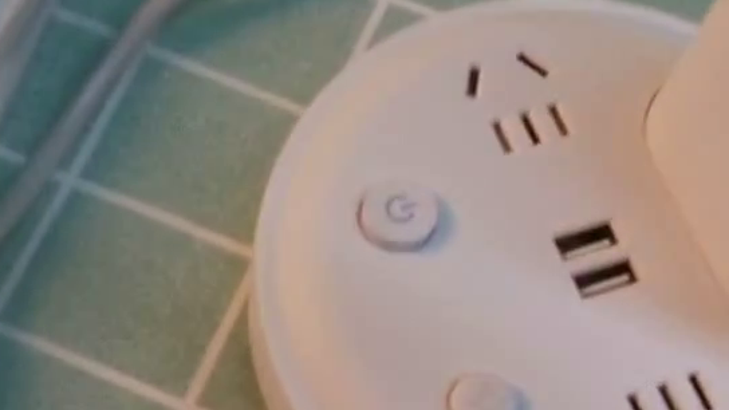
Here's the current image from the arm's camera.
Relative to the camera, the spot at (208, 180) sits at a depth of 275 mm.
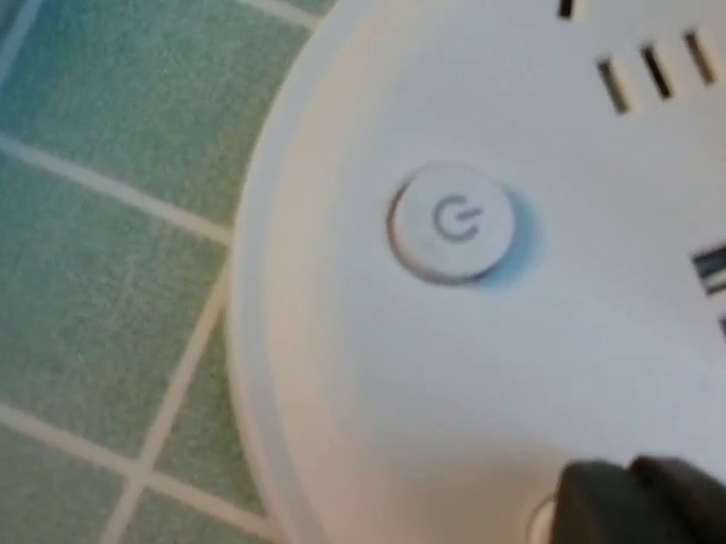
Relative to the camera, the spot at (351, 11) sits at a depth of 141 mm.
